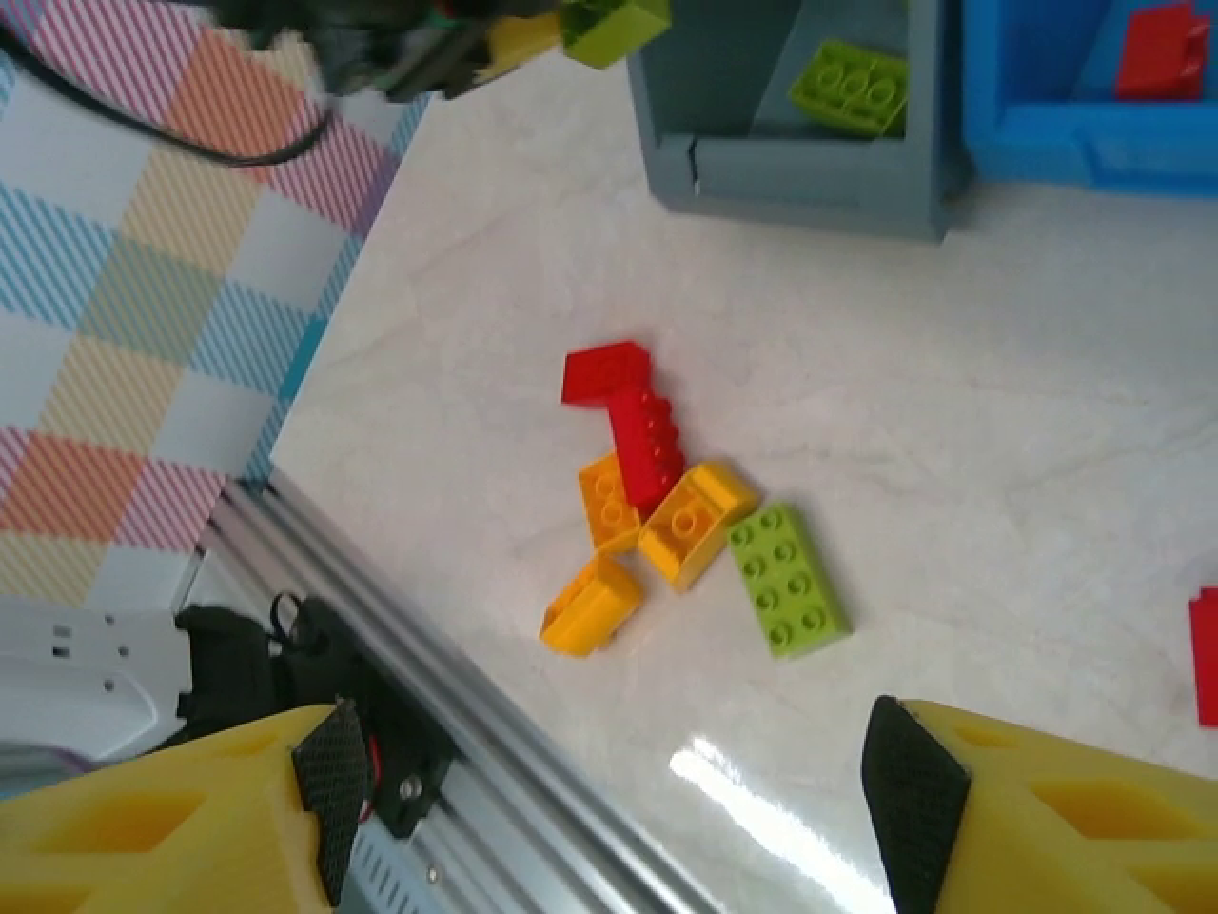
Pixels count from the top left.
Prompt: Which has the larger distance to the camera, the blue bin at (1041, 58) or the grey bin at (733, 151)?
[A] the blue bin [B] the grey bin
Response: B

